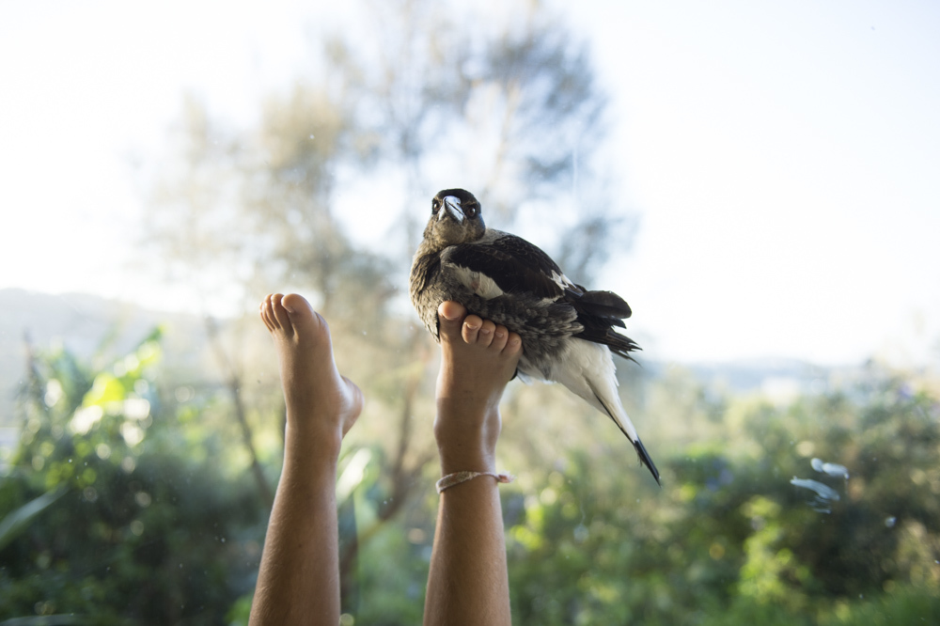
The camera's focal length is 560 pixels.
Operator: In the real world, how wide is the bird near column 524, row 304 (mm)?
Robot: About 127 millimetres, judging by the image.
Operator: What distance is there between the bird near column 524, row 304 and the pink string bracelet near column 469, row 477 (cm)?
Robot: It comes to 17.8 centimetres.
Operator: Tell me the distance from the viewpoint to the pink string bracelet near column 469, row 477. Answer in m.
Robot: Approximately 0.534 metres.
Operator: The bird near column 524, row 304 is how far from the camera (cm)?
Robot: Roughly 48.4 centimetres from the viewpoint.
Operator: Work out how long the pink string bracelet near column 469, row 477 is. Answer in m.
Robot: It's about 0.073 metres long.
